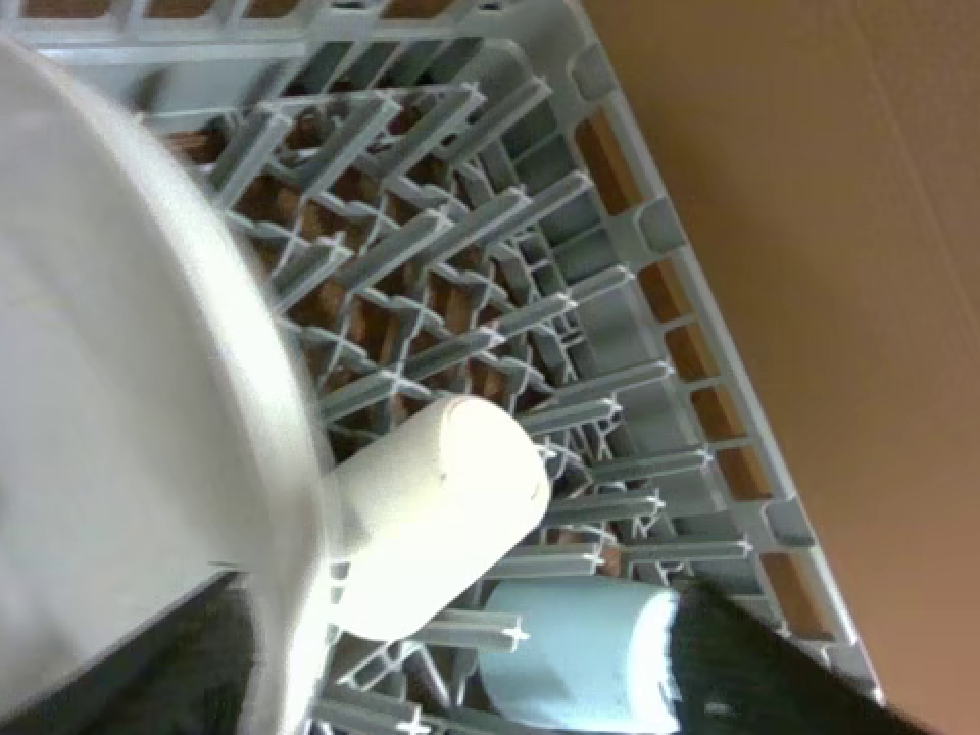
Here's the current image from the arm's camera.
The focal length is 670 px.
How far vertically does the pale blue cup at (578, 644) sit from the gripper's forward line, in the gripper's own frame? I need it in mm. Reply in plain English.

Relative to where the jaws point in the wrist view, the pale blue cup at (578, 644) is 154 millimeters down.

Project the fingertip-to-white cup at (433, 509) vector onto the approach axis: how long is it? I need it in mm. Reply in plain English.

The approach depth from the fingertips to the white cup at (433, 509) is about 127 millimeters.

Is the pale blue cup at (578, 644) leftwards compared to the claw?

nope

How much more forward travel do the fingers need to be level with the pale blue cup at (578, 644)? I need it in mm. Reply in plain English.

In the pointing direction, the distance still to close between the jaws and the pale blue cup at (578, 644) is 135 millimeters.

Is my end effector aligned on the white cup at (433, 509) inside 50 millimeters?

nope

